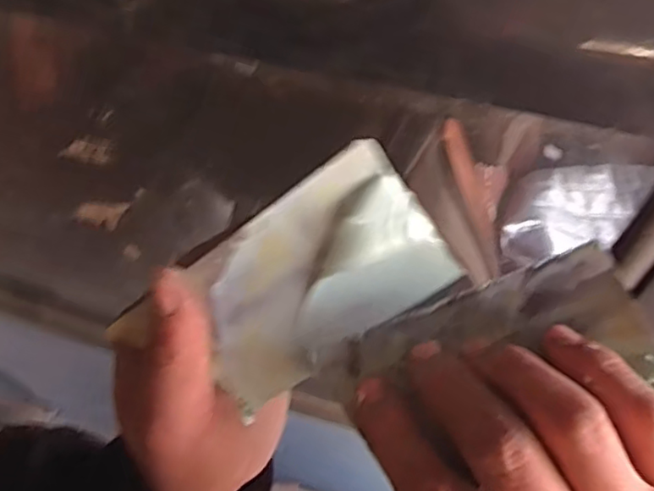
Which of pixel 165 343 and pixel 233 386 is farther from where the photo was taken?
pixel 233 386

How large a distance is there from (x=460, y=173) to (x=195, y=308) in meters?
0.45

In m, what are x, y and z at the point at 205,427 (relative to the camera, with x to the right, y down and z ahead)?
(-0.051, 0.076, 0.262)

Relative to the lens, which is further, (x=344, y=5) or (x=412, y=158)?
(x=412, y=158)

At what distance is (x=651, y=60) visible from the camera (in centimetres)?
24.0

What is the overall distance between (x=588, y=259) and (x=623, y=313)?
2.6 cm

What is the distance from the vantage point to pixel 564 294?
0.872 feet

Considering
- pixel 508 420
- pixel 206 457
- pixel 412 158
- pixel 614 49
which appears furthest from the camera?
pixel 412 158

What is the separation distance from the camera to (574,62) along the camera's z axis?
0.25 meters

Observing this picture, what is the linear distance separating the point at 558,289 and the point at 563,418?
0.234 feet

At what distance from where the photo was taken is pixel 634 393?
226 mm

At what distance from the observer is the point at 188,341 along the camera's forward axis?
248 mm

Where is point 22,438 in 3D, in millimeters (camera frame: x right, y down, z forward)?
(-192, 122, 391)

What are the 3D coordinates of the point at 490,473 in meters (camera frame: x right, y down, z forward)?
(0.055, 0.076, 0.212)

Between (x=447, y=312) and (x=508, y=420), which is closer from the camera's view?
(x=508, y=420)

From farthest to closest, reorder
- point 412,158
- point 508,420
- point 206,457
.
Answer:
point 412,158 → point 206,457 → point 508,420

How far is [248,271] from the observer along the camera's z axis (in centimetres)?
25.7

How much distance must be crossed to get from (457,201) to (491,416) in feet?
1.44

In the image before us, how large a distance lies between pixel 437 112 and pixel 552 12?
0.38 m

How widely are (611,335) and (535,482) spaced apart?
0.08 m

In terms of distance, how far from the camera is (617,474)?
0.687 ft

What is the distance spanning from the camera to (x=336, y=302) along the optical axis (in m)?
0.26

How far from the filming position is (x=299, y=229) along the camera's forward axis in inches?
9.77
